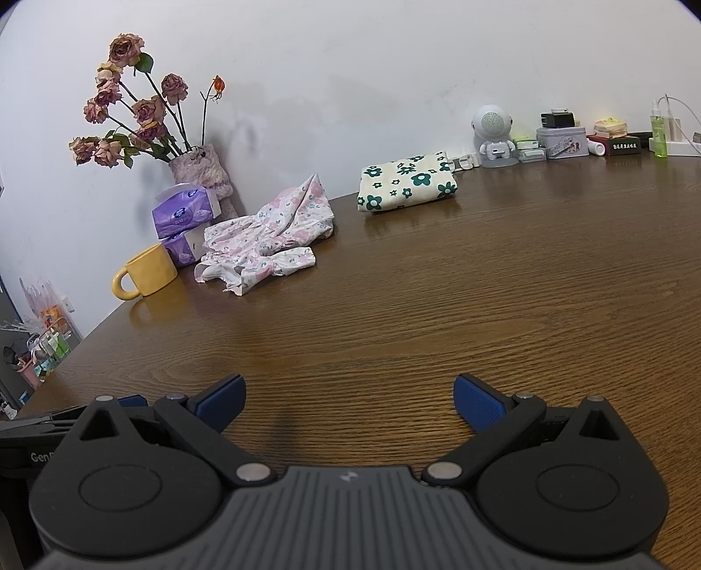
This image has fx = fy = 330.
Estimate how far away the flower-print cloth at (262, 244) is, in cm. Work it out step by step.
Real size ~ 25.4 cm
Endpoints: (195, 278), (332, 210)
Size in the image = sqrt((332 - 195)**2 + (278 - 210)**2) = 153 px
Distance = focal length * real size / size in the image = 330 * 25.4 / 153 = 54.8 cm
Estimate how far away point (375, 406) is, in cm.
16.9
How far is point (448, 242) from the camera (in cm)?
32.8
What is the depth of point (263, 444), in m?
0.165
